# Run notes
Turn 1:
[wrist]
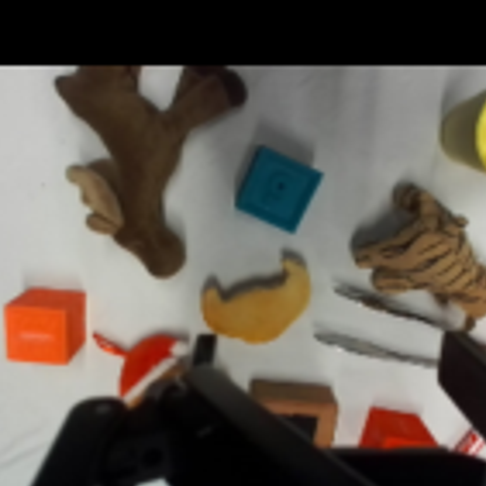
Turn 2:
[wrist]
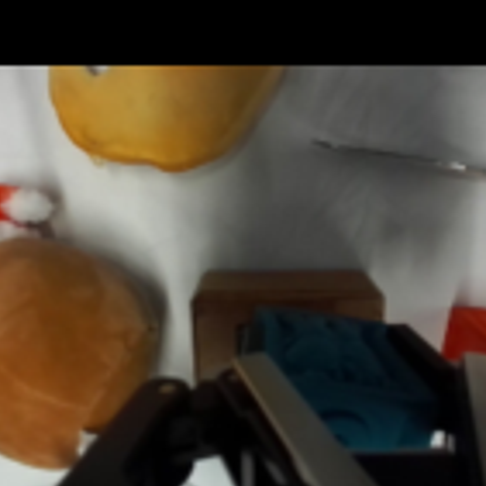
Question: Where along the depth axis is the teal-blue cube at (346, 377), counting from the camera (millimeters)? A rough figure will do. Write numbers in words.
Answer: One hundred twenty-two millimetres

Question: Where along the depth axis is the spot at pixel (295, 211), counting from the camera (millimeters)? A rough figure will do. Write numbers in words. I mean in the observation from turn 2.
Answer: Two hundred eighteen millimetres

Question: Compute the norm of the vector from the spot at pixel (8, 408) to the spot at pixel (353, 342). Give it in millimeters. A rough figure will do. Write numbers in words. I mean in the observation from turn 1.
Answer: Three hundred eighty-three millimetres

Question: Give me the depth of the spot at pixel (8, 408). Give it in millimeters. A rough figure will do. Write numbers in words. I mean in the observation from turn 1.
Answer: Four hundred forty-four millimetres

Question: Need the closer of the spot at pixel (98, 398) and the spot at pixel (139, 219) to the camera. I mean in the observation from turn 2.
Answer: The spot at pixel (98, 398)

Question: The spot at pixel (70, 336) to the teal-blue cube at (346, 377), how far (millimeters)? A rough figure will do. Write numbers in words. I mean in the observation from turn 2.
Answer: One hundred eleven millimetres

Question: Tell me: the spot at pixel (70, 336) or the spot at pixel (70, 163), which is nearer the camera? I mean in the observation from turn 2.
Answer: The spot at pixel (70, 336)

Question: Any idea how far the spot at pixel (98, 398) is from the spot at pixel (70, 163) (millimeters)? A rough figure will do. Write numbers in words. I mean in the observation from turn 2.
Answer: One hundred eighteen millimetres

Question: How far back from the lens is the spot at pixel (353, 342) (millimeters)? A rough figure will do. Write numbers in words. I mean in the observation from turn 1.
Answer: Four hundred thirty-six millimetres

